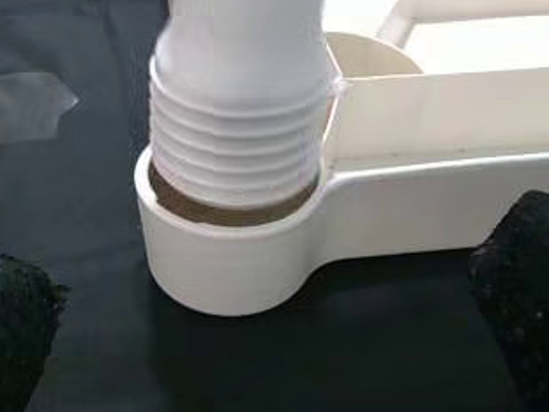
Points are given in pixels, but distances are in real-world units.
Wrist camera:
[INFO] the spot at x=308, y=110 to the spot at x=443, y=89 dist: 75 mm
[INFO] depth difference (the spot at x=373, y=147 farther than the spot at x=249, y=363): 41 mm
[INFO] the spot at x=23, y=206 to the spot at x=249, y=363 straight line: 102 mm
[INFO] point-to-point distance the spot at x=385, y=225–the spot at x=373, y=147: 31 mm
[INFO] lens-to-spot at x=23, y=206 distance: 247 mm
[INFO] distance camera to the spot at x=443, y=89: 232 mm
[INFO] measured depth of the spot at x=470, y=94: 235 mm
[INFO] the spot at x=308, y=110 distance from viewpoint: 173 mm
